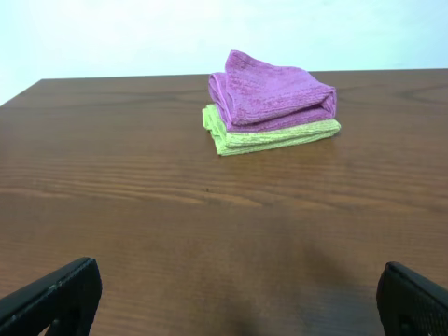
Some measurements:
the purple cloth at [270, 97] lateral side relative to the gripper: right
the purple cloth at [270, 97] offset from fingertips along pointing direction: 29.5cm
the lime-green cloth at [232, 143] distance along gripper axis: 27.1cm
